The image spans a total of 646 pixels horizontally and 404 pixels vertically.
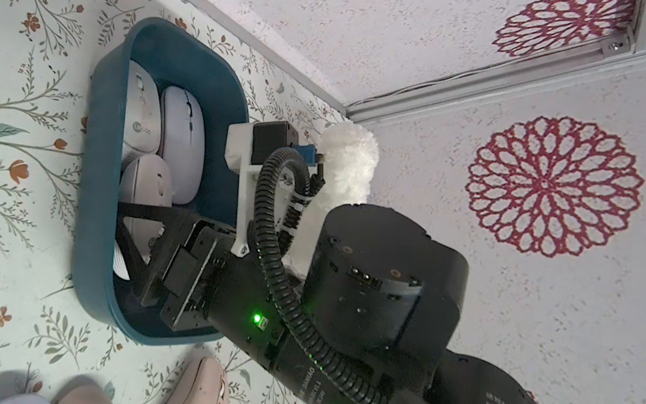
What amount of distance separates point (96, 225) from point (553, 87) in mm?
763

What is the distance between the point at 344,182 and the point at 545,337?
428mm

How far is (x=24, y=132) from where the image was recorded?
10.02 inches

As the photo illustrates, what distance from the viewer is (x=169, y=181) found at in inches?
13.90

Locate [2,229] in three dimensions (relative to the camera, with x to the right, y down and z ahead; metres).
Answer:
(-0.216, 0.020, 0.236)

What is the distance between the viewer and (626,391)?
71.6 centimetres

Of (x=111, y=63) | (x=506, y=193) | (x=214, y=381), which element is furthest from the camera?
(x=506, y=193)

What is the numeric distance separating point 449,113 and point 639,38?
0.823 ft

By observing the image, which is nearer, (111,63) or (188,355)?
(111,63)

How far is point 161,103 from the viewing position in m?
0.376

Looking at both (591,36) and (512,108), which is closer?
(591,36)

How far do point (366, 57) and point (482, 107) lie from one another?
242 mm

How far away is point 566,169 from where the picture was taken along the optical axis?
785 millimetres

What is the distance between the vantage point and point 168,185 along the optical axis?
0.348 meters

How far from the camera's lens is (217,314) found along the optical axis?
25.8 cm

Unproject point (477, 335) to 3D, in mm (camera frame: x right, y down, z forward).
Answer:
(229, 200, 798)

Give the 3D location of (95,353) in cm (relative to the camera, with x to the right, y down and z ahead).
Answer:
(-17.7, 11.4, 29.7)

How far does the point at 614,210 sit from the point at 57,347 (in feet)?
2.500

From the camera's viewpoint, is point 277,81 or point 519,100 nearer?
point 277,81

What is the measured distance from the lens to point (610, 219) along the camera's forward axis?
752mm

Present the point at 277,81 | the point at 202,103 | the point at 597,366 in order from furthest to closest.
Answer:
the point at 597,366 → the point at 277,81 → the point at 202,103

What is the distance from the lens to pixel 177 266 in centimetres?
24.9

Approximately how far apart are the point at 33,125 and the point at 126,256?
0.385 ft
